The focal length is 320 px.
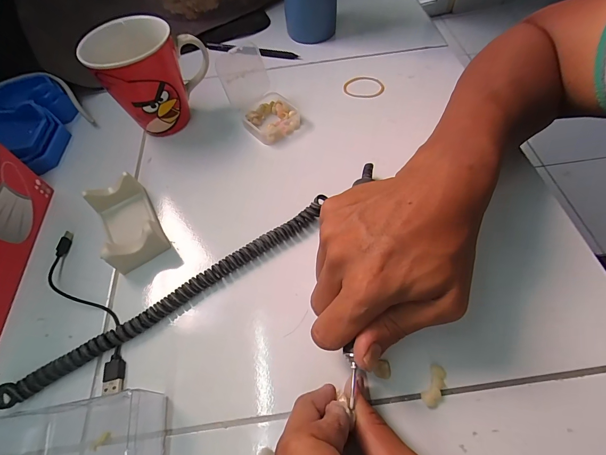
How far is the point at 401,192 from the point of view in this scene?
0.209 meters

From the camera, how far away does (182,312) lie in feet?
0.843

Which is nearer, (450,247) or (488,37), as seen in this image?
(450,247)

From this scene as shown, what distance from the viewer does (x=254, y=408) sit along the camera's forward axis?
220 millimetres

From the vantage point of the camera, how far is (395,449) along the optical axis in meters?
0.171

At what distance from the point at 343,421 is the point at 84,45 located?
1.275 ft

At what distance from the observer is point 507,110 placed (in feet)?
0.796

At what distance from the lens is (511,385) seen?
0.712ft

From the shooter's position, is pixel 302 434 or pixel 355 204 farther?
pixel 355 204

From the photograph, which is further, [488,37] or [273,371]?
[488,37]

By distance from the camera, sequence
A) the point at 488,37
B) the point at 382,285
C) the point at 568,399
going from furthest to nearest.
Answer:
the point at 488,37, the point at 568,399, the point at 382,285

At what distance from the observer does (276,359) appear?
23.7 centimetres

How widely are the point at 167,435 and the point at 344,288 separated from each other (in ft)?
0.519

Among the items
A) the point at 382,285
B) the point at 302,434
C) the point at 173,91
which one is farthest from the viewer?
the point at 173,91

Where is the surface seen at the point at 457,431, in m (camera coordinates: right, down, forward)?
(0.100, 0.132, 0.205)

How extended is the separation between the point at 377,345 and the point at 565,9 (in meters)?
0.343

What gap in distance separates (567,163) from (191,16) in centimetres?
142.9

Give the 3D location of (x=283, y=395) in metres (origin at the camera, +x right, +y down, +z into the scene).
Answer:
(-0.014, 0.119, 0.224)

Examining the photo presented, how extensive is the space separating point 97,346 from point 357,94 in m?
0.370

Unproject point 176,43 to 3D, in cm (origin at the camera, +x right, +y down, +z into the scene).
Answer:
(-13.0, -19.0, 32.7)

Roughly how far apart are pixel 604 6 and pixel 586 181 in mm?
1286

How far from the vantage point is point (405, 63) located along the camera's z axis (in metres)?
0.421

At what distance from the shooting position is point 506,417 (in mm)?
207
